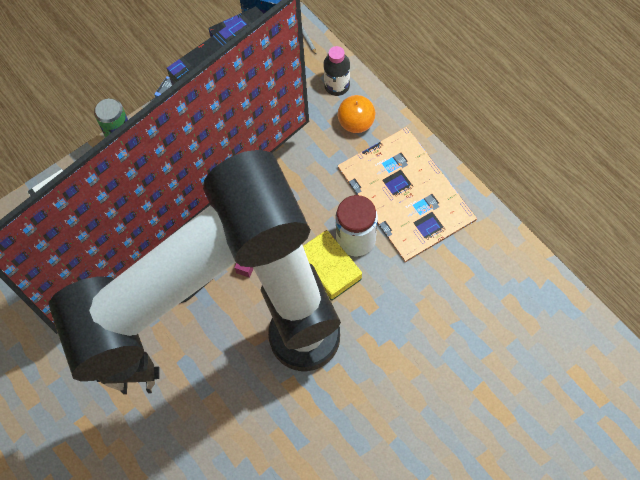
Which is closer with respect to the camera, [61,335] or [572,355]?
[61,335]

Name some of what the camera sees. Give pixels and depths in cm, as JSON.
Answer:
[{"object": "monitor", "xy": [158, 164], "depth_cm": 133.7}, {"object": "book", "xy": [407, 194], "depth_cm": 163.9}]

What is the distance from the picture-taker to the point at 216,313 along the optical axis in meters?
1.564

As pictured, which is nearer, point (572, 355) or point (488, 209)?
point (572, 355)

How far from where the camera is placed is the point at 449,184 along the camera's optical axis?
5.397 ft

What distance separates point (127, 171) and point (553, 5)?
1802 millimetres

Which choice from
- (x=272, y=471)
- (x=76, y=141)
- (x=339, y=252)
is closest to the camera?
(x=272, y=471)

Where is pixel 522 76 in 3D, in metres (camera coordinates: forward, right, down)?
(2.555, 0.595, -0.480)

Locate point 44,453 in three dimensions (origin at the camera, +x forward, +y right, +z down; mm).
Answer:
(1472, -466, 361)

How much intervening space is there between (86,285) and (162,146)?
285mm

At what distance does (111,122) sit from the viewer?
5.193 ft

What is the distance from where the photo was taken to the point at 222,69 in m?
1.285

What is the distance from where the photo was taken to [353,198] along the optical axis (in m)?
1.519

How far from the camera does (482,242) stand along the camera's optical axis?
160.5cm

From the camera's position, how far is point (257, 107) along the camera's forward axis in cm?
144.3

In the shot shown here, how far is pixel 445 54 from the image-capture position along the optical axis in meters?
2.594

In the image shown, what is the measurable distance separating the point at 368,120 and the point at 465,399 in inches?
21.77

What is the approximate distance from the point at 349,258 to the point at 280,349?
0.208 meters
